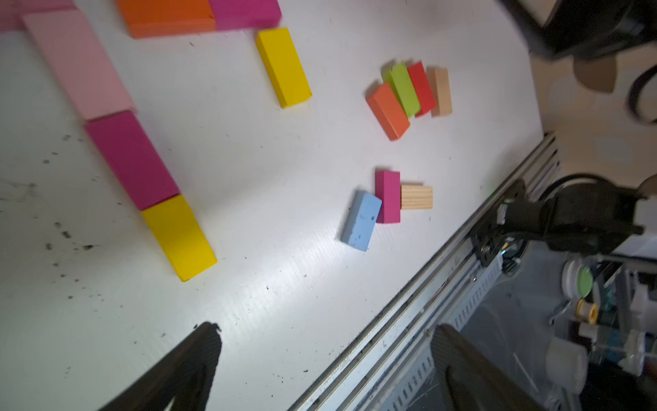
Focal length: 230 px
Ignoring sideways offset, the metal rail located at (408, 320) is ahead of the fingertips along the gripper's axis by 5.8 in.
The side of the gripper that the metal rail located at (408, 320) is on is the right.
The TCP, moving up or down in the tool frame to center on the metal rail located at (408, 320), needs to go 7.1 in down.
